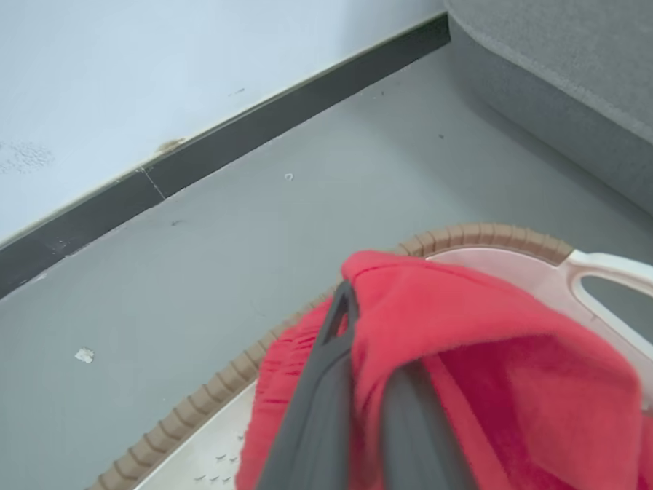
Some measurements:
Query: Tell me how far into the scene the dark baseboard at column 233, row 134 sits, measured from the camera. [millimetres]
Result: I'd say 395 millimetres.
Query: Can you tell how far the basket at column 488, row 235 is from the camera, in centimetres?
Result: The camera is 16 centimetres from the basket at column 488, row 235.
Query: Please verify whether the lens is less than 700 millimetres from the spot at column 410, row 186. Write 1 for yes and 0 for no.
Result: 1
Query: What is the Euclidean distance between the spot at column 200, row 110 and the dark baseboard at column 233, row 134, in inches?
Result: Roughly 2 inches.
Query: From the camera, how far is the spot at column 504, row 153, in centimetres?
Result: Roughly 38 centimetres.
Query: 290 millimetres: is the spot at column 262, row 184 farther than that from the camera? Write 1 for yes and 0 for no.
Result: 1
